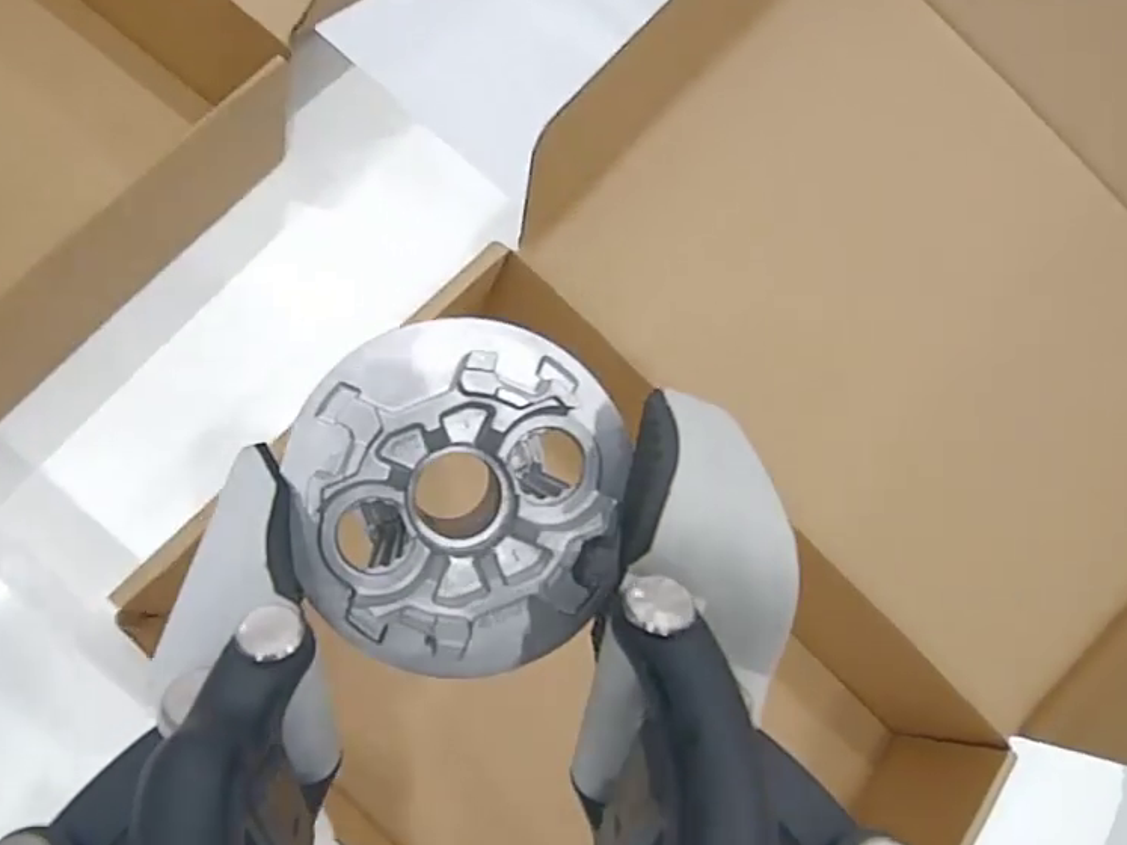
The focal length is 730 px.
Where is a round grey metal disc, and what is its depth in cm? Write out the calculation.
Location: (485, 584)
Edges: (424, 673), (477, 318)
Span in pixels = √((477 - 424)² + (673 - 318)²) = 359 px
Physical span ≈ 5.9 cm
Depth = focal length × physical span / span in pixels = 730 × 5.9 / 359 = 12.0 cm
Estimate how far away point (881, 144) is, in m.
0.298
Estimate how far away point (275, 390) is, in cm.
34.4
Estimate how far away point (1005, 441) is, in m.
0.301
